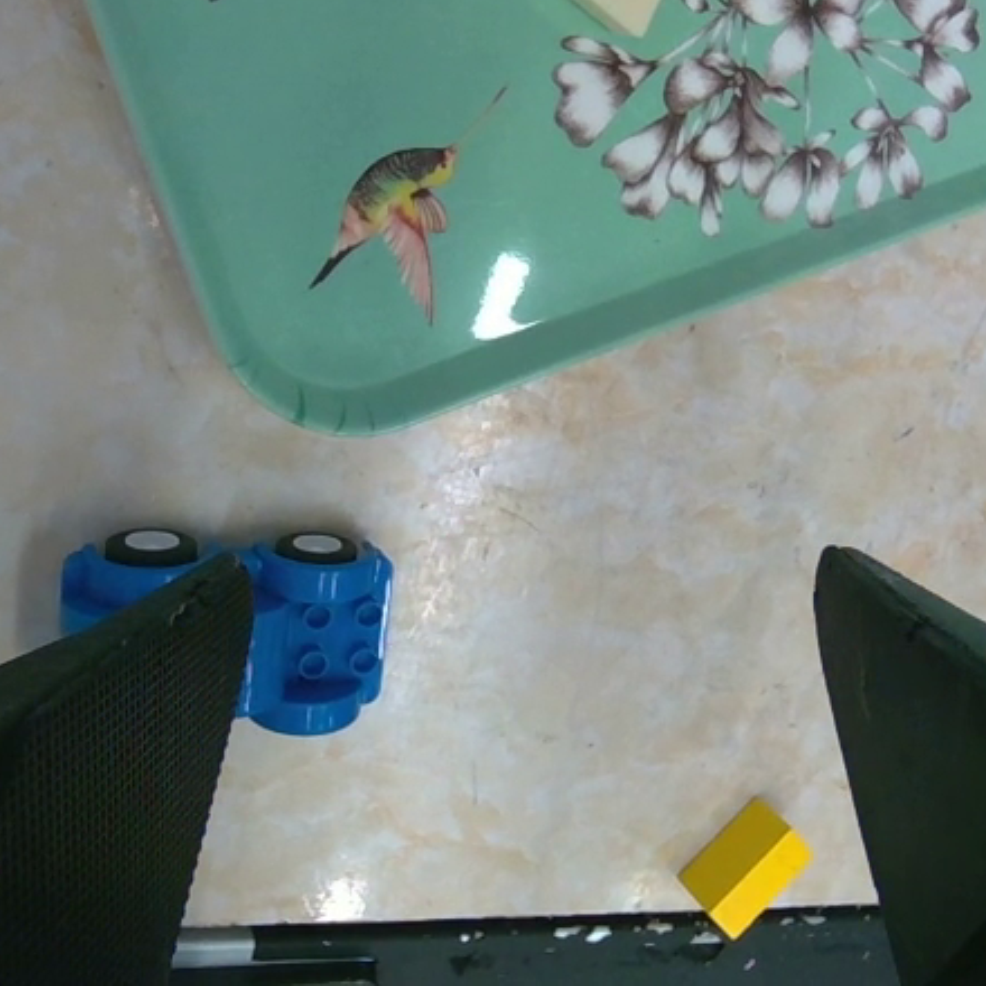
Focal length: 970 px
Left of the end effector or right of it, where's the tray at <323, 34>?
left
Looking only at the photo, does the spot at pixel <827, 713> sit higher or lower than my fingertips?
lower
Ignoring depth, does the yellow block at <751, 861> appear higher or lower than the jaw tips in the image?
lower
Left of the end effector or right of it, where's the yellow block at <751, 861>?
right
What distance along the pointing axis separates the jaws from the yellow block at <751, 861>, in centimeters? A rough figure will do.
around 5cm
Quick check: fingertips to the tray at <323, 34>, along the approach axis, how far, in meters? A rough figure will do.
around 0.18m
